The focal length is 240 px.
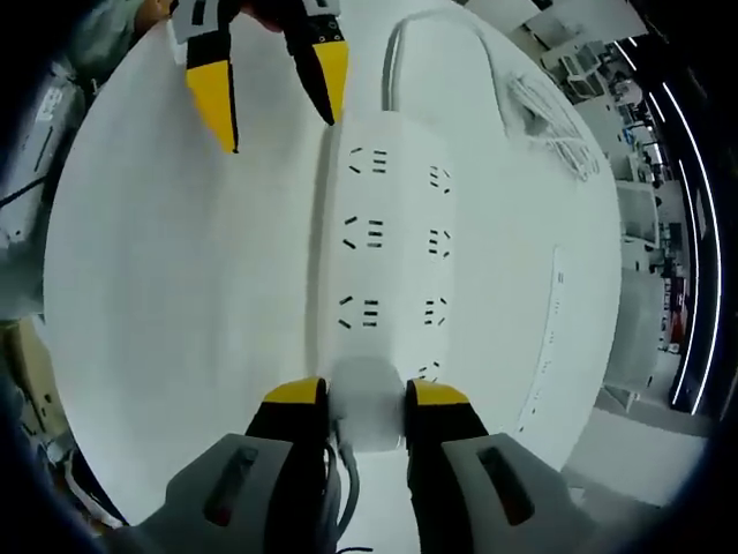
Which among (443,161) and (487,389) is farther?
(487,389)

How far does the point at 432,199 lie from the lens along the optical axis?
0.516 ft

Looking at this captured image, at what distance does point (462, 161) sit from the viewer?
0.649ft

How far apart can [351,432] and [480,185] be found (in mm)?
224

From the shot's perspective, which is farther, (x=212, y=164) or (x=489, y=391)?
(x=489, y=391)

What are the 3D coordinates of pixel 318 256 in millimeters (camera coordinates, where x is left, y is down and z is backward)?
(33, -11, -160)

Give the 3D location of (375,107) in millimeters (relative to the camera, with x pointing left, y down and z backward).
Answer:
(-6, -137, -168)

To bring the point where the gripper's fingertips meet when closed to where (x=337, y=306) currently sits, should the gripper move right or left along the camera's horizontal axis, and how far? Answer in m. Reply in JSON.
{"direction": "left", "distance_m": 0.029}

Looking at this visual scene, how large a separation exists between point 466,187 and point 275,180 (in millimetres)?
162

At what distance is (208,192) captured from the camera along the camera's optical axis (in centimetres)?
13.2

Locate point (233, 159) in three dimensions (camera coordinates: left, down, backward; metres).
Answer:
(0.093, -0.079, -0.136)

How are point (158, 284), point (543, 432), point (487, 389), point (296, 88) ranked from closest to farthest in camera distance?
point (158, 284)
point (296, 88)
point (487, 389)
point (543, 432)

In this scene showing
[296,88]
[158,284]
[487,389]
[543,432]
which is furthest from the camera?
[543,432]

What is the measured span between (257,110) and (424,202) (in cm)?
14.3

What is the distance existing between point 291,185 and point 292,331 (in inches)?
3.91

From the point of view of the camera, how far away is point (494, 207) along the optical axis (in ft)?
0.696

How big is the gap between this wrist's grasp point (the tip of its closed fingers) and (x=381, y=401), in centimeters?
2.7

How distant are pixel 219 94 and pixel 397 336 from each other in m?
0.165

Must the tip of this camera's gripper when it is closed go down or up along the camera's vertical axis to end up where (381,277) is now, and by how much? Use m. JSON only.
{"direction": "up", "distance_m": 0.053}

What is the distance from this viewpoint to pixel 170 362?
0.409 ft

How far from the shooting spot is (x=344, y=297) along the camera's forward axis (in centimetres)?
14.0

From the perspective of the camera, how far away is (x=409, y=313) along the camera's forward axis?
0.151 meters

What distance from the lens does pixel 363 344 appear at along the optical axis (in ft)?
0.466

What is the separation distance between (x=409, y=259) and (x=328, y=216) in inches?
2.25

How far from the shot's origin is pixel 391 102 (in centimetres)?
17.2

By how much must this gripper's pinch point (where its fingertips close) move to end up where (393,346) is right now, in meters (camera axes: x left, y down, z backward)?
(-0.005, -0.009, -0.020)

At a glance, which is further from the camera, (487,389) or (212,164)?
(487,389)
